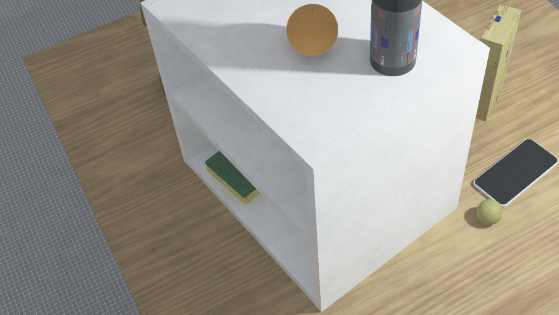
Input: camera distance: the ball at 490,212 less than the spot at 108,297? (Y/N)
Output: Y.
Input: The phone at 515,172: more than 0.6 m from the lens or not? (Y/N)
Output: Y.
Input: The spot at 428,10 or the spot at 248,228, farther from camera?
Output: The spot at 248,228.
